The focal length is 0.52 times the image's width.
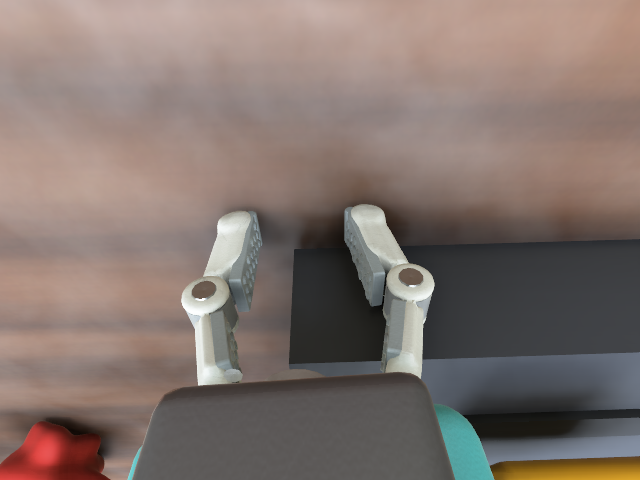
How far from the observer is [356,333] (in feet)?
0.344

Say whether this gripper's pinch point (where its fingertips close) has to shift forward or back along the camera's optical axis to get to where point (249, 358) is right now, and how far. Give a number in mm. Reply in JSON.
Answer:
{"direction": "forward", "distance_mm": 64}

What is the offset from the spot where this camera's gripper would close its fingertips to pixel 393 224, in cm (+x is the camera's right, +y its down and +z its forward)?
(3.3, -0.6, 0.9)

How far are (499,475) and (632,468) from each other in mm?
36

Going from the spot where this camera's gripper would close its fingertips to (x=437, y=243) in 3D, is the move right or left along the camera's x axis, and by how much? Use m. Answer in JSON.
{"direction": "right", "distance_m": 0.052}

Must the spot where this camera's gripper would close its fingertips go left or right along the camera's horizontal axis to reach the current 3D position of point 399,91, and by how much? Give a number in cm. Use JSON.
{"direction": "right", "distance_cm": 2.8}

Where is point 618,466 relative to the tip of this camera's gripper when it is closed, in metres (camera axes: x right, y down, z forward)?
(0.087, 0.062, -0.026)

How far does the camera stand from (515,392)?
11.2cm

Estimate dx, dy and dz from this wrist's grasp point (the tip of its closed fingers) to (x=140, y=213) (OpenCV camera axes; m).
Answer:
(-0.060, -0.010, 0.003)

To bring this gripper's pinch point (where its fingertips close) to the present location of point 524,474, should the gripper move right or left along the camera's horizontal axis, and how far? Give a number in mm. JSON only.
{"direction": "right", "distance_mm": 60}

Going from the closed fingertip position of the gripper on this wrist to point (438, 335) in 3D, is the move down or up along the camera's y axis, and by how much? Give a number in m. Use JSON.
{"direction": "down", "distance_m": 0.029}

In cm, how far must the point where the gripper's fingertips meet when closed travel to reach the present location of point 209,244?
4.0

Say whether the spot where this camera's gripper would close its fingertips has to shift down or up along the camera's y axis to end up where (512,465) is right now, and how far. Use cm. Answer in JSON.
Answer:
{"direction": "down", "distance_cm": 6.3}

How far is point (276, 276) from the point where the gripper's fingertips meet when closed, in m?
0.032

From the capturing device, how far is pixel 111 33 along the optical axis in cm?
8.8

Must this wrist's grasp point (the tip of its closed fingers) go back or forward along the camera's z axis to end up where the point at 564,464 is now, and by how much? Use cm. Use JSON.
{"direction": "back", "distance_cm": 2.5}

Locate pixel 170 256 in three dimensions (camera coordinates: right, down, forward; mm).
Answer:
(-60, 7, 136)

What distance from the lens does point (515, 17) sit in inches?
3.46
